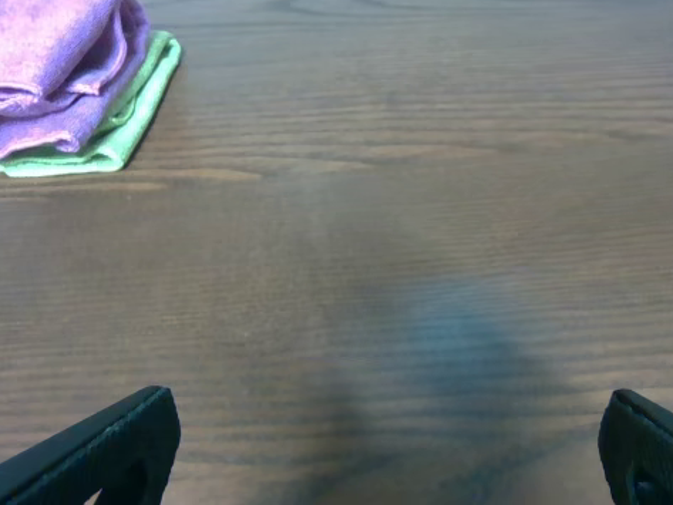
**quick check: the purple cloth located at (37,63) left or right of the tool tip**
left

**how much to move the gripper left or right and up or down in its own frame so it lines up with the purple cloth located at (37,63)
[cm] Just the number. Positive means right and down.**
-19.7, -5.3

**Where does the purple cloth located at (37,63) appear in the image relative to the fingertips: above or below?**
above

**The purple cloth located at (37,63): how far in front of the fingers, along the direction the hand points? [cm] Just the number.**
20.8

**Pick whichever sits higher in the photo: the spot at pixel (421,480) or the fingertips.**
the fingertips

